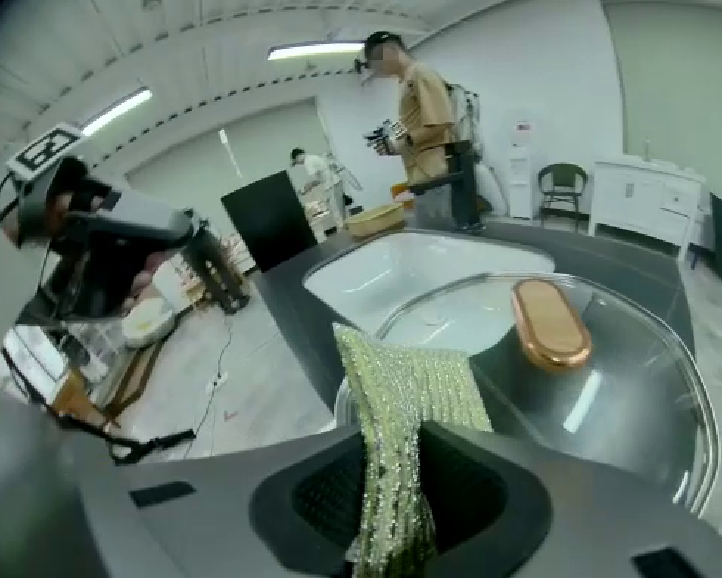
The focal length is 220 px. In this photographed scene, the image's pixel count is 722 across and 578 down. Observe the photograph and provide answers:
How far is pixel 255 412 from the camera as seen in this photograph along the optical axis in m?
1.24

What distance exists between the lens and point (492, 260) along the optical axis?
36.6cm

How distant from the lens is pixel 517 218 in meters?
2.39

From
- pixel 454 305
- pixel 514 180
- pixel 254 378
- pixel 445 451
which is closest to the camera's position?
pixel 445 451

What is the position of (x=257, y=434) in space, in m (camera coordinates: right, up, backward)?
(-0.629, -0.803, -1.089)

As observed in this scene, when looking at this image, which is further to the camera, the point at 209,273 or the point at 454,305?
the point at 209,273

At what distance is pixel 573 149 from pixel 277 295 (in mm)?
3161

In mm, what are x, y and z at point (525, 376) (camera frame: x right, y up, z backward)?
(131, -70, -139)

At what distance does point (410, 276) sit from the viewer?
1.855 feet

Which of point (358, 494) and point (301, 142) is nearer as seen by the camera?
point (358, 494)

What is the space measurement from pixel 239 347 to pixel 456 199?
218.4cm

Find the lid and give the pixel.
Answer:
(625, 398)

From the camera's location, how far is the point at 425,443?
0.271 feet

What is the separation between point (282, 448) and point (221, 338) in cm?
270.1

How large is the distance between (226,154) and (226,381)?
372.9 centimetres

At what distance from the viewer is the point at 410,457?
82mm

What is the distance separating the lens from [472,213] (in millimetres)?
427

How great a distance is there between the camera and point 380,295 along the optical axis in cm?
55.7
